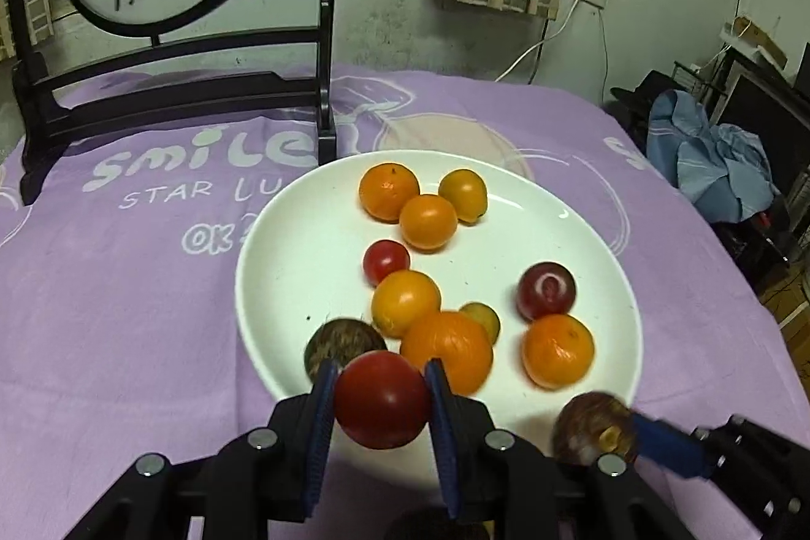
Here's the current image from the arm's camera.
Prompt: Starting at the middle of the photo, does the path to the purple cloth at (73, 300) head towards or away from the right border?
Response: away from

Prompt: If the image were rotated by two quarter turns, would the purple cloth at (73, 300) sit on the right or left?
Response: right

